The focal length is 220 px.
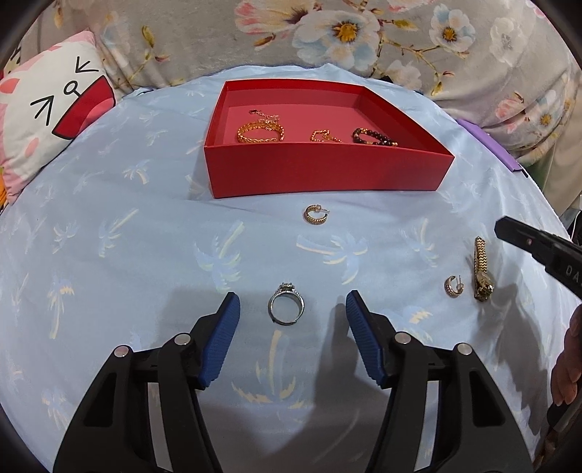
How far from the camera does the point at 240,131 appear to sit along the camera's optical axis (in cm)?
24.7

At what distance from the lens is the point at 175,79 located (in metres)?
0.414

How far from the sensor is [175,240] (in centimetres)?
14.8

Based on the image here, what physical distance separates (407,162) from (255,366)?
7.89 inches

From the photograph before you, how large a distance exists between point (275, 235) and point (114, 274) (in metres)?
0.125

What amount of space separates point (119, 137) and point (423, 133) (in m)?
0.446

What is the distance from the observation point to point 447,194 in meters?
0.219

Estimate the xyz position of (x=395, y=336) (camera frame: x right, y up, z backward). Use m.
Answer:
(0.040, -0.039, -0.073)

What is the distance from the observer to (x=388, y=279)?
14.2cm

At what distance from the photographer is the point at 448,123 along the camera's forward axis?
42.4 centimetres

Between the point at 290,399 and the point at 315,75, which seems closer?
the point at 290,399

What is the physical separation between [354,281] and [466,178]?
0.935 feet

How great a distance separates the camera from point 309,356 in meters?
0.109

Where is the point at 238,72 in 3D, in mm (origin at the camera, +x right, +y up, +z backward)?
(-126, 396, -425)

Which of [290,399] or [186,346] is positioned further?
[290,399]

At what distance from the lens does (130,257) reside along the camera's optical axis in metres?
0.135

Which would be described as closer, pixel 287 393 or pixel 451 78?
pixel 287 393

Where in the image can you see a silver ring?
(286,309)
